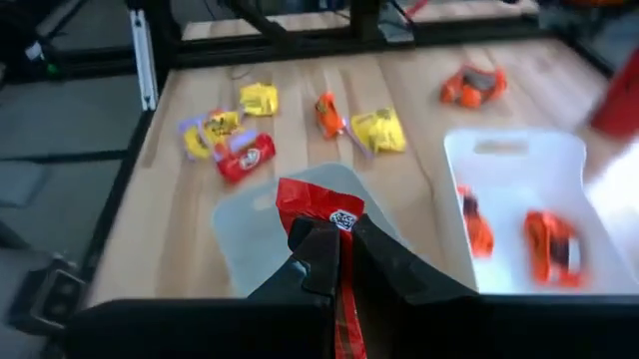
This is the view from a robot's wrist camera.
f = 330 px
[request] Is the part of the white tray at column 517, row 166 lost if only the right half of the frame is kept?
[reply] no
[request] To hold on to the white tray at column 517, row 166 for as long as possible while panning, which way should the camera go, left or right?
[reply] right
